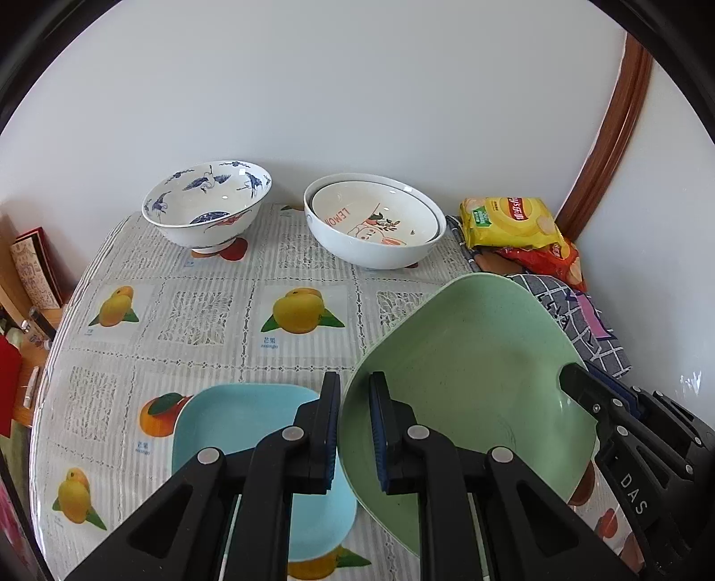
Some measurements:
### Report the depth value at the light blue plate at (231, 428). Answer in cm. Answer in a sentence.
The light blue plate at (231, 428) appears at a camera distance of 20.1 cm.

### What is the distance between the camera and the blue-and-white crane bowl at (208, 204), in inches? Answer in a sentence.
In camera coordinates, the blue-and-white crane bowl at (208, 204) has a depth of 14.2 in.

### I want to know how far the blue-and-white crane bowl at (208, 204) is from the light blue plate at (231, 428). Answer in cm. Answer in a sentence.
The 3D distance between the blue-and-white crane bowl at (208, 204) and the light blue plate at (231, 428) comes to 33.3 cm.

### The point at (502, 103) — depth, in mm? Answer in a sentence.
Along the camera's viewing axis, the point at (502, 103) is 324 mm out.

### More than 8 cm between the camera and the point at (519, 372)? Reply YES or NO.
YES.

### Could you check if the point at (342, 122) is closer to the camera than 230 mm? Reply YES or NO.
NO.

